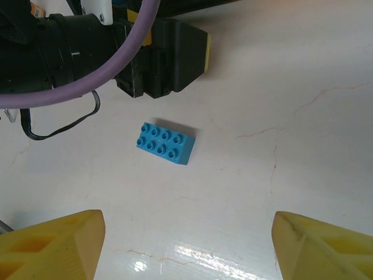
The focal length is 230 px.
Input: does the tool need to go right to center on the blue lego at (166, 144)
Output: no
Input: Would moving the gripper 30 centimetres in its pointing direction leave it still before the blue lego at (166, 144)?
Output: no
